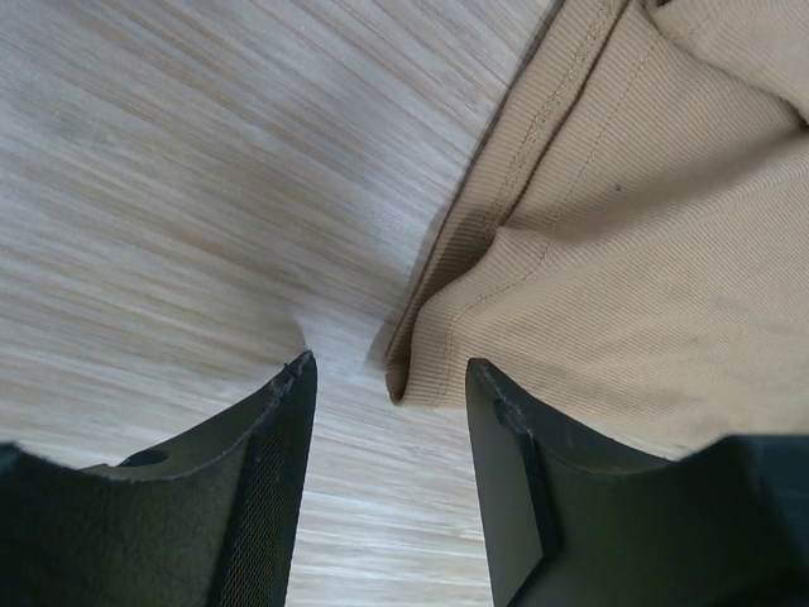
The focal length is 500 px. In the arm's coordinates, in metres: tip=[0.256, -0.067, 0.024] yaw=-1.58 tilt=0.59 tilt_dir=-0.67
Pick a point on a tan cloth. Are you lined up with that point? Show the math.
Tan cloth: pixel (622, 252)
Where the gripper would land: (377, 344)
Offset right in the picture ≈ 0.093 m
Offset up in the picture ≈ 0.022 m
Picture right, in the arm's axes = (cos(yaw), sin(yaw)) = (cos(-1.58), sin(-1.58)) = (-0.009, -1.000)
Picture up, in the arm's axes = (-sin(yaw), cos(yaw)) = (1.000, -0.009)
Move = offset right · picture right + offset up · picture up = 0.093 · (-0.009, -1.000) + 0.022 · (1.000, -0.009) = (0.021, -0.093) m
Target = tip + move = (0.256, -0.067) + (0.021, -0.093) = (0.277, -0.160) m
Length of the move = √(0.021² + (-0.093)²) = 0.095 m
Lined up (within 0.02 m)? 0.095 ≥ 0.02, so no
